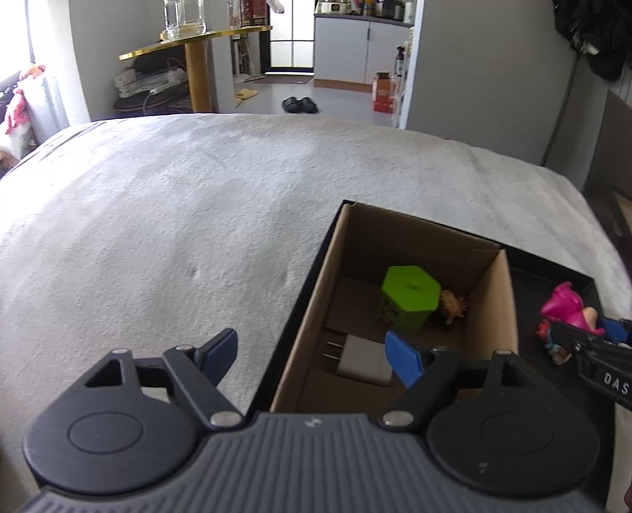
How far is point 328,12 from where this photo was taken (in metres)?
1.898

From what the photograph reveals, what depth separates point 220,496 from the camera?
36 mm

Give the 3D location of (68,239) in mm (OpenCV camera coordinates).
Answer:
(-415, -37, 371)

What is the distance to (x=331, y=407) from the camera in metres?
0.221

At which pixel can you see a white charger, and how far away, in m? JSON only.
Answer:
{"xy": [363, 357], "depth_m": 0.238}

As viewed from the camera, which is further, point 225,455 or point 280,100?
point 280,100

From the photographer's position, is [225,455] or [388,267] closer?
[225,455]

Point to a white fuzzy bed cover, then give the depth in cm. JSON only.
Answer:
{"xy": [198, 237], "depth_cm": 37.0}

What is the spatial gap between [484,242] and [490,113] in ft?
5.081

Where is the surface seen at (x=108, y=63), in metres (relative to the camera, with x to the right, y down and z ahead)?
(-1.105, -1.075, 1.016)

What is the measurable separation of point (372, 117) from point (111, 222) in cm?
198.4

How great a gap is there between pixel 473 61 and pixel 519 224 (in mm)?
1254

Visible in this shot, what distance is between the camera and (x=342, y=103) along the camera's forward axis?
2121 millimetres

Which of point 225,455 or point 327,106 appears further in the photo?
point 327,106

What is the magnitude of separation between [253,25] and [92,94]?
3.199 feet

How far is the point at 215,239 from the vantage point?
1.203 ft

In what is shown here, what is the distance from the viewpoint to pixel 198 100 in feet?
3.041

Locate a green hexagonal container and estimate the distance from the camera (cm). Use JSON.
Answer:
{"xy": [409, 300], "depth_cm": 23.7}

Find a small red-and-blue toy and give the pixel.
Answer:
(553, 347)

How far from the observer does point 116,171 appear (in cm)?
51.9

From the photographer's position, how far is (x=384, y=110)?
198.6 centimetres
